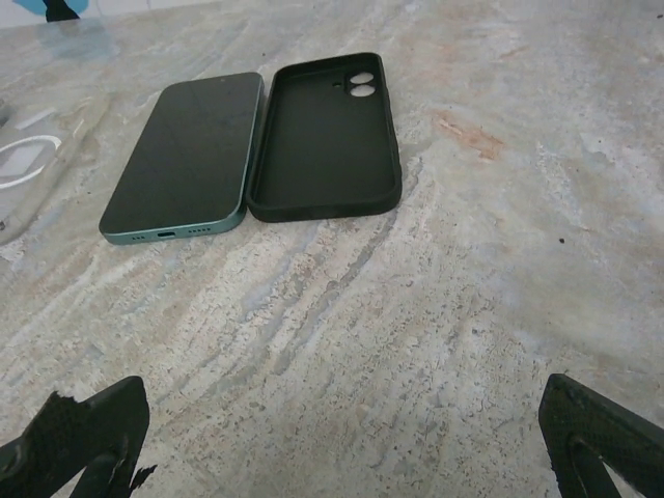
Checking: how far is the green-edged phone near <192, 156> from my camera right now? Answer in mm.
221
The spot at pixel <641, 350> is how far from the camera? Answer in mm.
132
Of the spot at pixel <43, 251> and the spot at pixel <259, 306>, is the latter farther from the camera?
No.
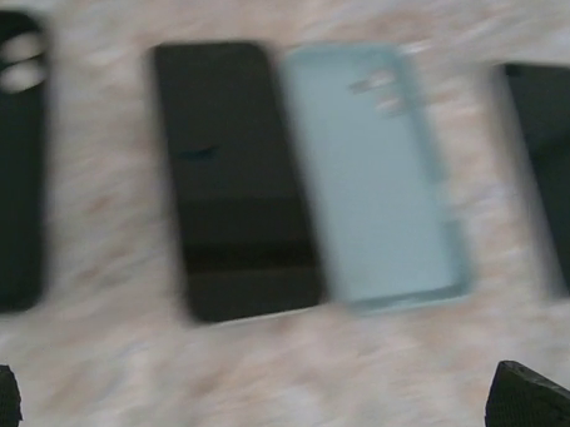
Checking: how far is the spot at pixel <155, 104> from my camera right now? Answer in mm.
238
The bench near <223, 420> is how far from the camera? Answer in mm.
202
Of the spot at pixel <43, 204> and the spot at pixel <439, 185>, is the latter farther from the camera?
Yes.
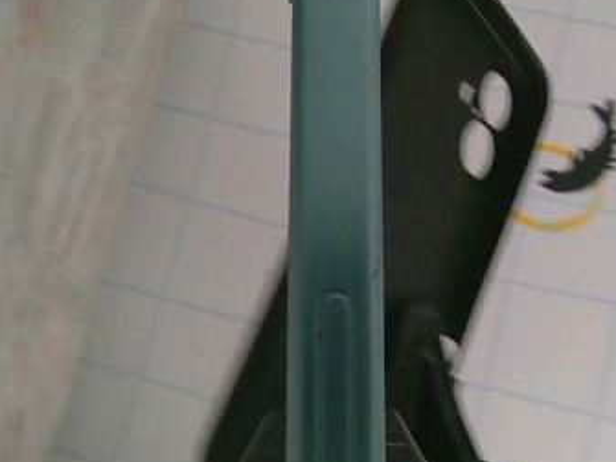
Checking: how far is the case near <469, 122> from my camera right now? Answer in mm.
208
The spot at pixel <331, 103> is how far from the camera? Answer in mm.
68
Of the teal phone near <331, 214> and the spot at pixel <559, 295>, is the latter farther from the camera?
Yes.
